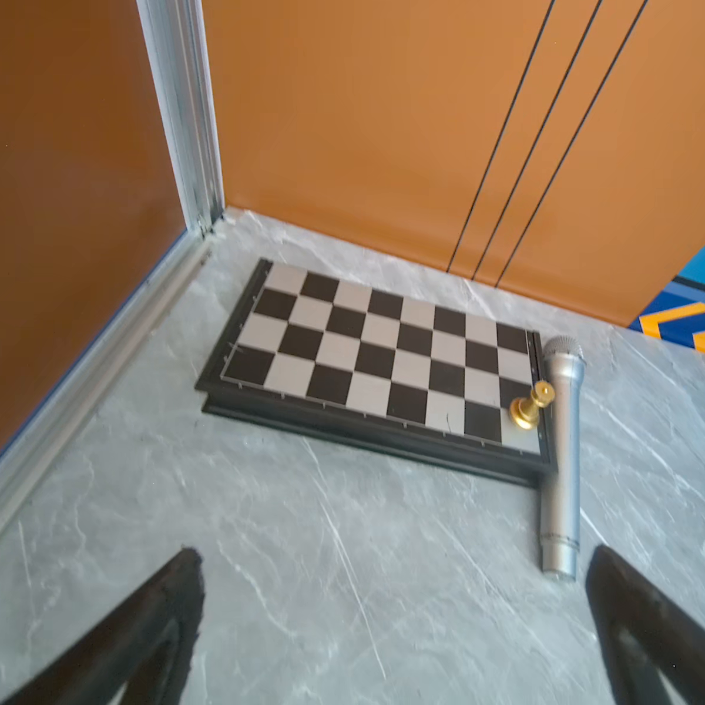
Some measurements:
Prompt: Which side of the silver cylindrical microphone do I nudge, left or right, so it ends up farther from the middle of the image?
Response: left

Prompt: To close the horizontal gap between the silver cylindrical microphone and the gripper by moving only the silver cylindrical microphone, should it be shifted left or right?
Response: left

